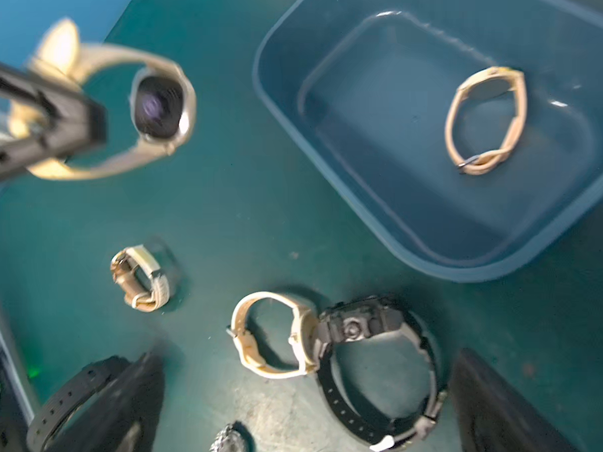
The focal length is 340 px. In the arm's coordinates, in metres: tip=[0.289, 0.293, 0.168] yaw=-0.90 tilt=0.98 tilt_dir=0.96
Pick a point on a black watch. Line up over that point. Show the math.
Black watch: at (365, 331)
Where the gripper would land: (399, 374)
Gap right in the image ≈ -0.010 m
Gap up in the image ≈ 0.022 m
Image right, in the arm's axes = (cos(yaw), sin(yaw)) = (cos(-0.90), sin(-0.90)) = (0.622, -0.783)
Image up, in the arm's axes = (-sin(yaw), cos(yaw)) = (0.783, 0.622)
Move = gap right * image right + gap up * image up = -0.010 * (0.622, -0.783) + 0.022 * (0.783, 0.622) = (0.011, 0.022) m
Target = tip + move = (0.289, 0.293) + (0.011, 0.022) = (0.300, 0.315) m
Length of the move = sqrt(0.011^2 + 0.022^2) = 0.025 m
Lined up before moving (within 0.02 m)? 0.025 >= 0.02, so no
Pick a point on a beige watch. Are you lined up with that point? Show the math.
Beige watch: at (158, 110)
Where the gripper would land: (399, 374)
Gap right in the image ≈ -0.058 m
Gap up in the image ≈ 0.092 m
Image right, in the arm's axes = (cos(yaw), sin(yaw)) = (cos(-0.90), sin(-0.90)) = (0.622, -0.783)
Image up, in the arm's axes = (-sin(yaw), cos(yaw)) = (0.783, 0.622)
Move = gap right * image right + gap up * image up = -0.058 * (0.622, -0.783) + 0.092 * (0.783, 0.622) = (0.036, 0.103) m
Target = tip + move = (0.289, 0.293) + (0.036, 0.103) = (0.325, 0.396) m
Length of the move = sqrt(0.036^2 + 0.103^2) = 0.109 m
Lined up (within 0.02 m)? 0.109 >= 0.02, so no
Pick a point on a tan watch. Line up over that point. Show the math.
Tan watch: at (490, 123)
Where the gripper would land: (399, 374)
Gap right in the image ≈ 0.087 m
Gap up in the image ≈ 0.156 m
Image right, in the arm's axes = (cos(yaw), sin(yaw)) = (cos(-0.90), sin(-0.90)) = (0.622, -0.783)
Image up, in the arm's axes = (-sin(yaw), cos(yaw)) = (0.783, 0.622)
Move = gap right * image right + gap up * image up = 0.087 * (0.622, -0.783) + 0.156 * (0.783, 0.622) = (0.176, 0.029) m
Target = tip + move = (0.289, 0.293) + (0.176, 0.029) = (0.465, 0.322) m
Length of the move = sqrt(0.176^2 + 0.029^2) = 0.178 m
Lined up before moving (within 0.02 m)? 0.178 >= 0.02, so no
